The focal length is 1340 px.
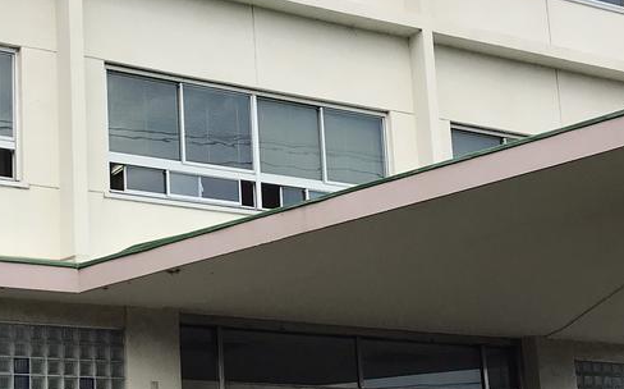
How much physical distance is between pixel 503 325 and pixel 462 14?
14.7ft

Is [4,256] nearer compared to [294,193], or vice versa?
[4,256]

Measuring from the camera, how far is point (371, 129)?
1705 cm

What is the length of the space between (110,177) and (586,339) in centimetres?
667

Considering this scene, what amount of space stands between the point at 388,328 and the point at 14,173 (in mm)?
4707

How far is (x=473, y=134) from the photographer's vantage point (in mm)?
18001

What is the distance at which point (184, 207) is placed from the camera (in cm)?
1488

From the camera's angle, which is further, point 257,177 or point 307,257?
point 257,177

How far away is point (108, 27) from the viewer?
1496 cm

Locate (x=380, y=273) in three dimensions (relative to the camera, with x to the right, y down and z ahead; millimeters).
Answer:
(662, 762, 13012)

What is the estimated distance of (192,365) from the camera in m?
14.3

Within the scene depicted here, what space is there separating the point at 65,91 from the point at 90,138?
1.85 ft

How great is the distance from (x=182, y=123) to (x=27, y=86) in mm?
1866

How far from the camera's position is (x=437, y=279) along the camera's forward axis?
13.5 meters

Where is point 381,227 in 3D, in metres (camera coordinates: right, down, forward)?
(0.59, 0.28, 11.40)

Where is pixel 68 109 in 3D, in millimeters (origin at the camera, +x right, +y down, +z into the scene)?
(-2552, -891, 14082)

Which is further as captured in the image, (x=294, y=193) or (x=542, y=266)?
(x=294, y=193)

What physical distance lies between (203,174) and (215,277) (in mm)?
2831

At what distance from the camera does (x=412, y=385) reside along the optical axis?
1609cm

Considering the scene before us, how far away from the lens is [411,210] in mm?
11015

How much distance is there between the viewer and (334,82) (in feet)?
54.8
